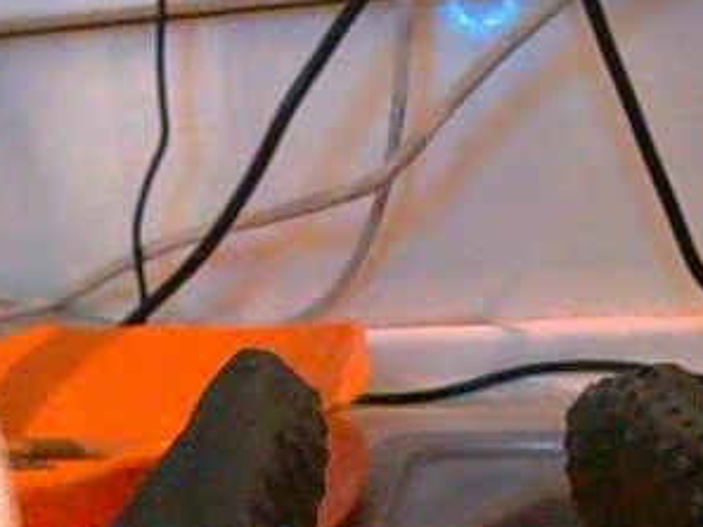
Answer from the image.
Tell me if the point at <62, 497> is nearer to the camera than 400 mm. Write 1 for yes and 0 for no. 1
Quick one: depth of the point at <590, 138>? 448 mm
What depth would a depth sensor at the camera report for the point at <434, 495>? 367 mm
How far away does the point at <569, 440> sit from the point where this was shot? 103 mm
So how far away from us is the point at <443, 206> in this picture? 468 mm
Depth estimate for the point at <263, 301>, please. 496 mm
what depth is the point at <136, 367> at 402 mm
